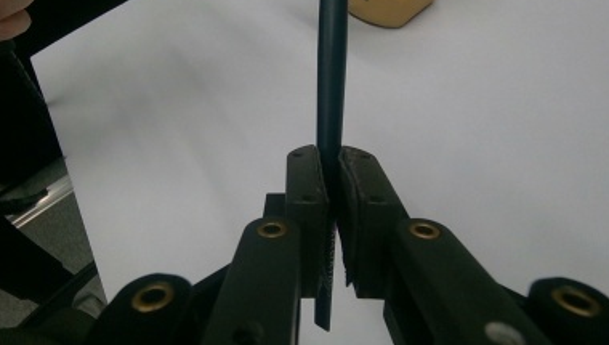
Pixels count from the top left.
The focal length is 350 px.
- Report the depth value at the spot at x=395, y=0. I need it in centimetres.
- Close to 25.8 centimeters.
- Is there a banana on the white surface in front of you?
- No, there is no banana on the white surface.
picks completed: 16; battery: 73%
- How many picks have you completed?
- 16 picks
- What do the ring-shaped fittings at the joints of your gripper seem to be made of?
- Brass-coloured metal
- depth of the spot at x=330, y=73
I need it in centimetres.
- The depth is 7.8 centimeters.
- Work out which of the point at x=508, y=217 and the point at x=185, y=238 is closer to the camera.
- the point at x=508, y=217
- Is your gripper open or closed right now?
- It is closed around a thin, dark blue object.
